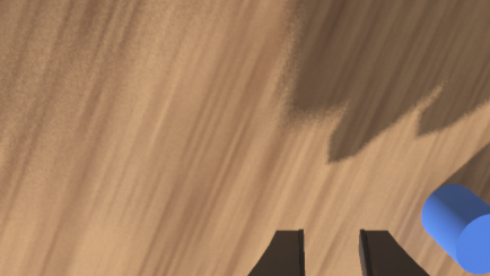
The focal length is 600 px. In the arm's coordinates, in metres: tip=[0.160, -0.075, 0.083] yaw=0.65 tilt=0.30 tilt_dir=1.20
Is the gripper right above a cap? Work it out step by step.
Cap: pixel (467, 229)
Spot straight below the gripper: (309, 206)
Offset right in the picture ≈ 0.038 m
Offset up in the picture ≈ -0.001 m
Picture right, in the arm's axes = (cos(yaw), sin(yaw)) = (cos(0.65), sin(0.65)) = (0.796, 0.605)
Picture up, in the arm's axes = (-sin(yaw), cos(yaw)) = (-0.605, 0.796)
Move = offset right × picture right + offset up × picture up = 0.038 × (0.796, 0.605) + (-0.001) × (-0.605, 0.796) = (0.031, 0.022) m
Target = tip + move = (0.160, -0.075) + (0.031, 0.022) = (0.191, -0.053) m
Length of the move = √(0.031² + 0.022²) = 0.038 m
Lined up (within 0.02 m)? 0.038 ≥ 0.02, so no
